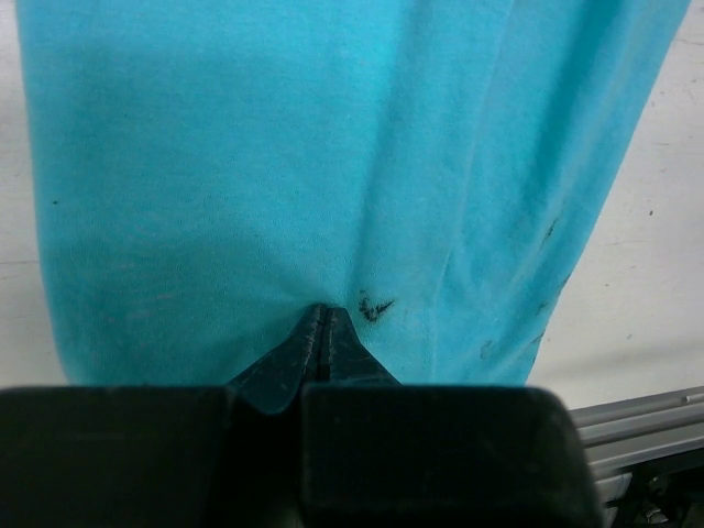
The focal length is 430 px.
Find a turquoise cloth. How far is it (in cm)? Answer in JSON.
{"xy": [402, 162], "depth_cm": 13.3}
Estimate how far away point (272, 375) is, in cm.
8.6
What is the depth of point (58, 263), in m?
0.118
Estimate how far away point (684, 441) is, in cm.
26.1
